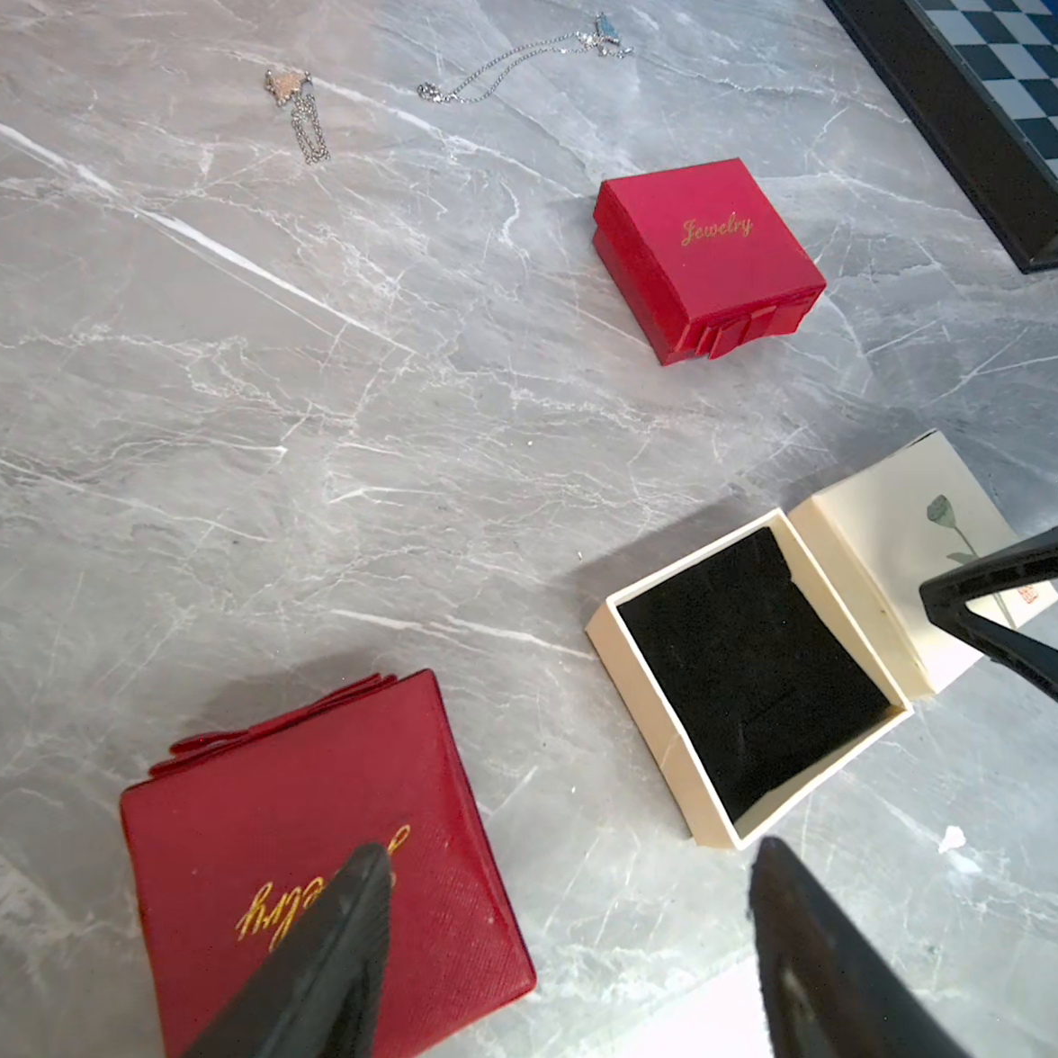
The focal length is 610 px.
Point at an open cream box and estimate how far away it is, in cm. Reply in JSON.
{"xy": [652, 709], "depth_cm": 21.1}
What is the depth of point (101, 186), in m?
0.27
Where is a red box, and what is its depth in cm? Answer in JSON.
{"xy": [709, 247], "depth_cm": 28.6}
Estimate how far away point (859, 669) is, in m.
0.23
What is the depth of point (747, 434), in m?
0.29
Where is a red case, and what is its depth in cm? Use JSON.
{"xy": [289, 822], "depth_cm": 16.4}
